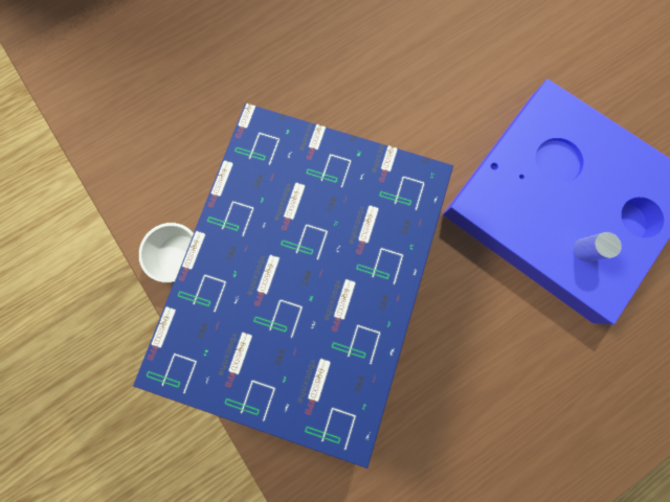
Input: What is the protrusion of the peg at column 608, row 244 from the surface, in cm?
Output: about 2.7 cm
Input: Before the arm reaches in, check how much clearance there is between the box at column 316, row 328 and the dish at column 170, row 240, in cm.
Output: about 2.0 cm
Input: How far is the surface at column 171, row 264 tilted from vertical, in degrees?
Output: about 90°
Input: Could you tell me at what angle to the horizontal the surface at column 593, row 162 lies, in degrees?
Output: about 0°
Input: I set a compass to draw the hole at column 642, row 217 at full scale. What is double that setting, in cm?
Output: about 3.9 cm
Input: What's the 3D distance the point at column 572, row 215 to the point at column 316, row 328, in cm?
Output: about 25.9 cm
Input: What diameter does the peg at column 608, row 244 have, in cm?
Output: about 2.2 cm
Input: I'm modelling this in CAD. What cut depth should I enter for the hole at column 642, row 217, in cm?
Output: about 1.8 cm
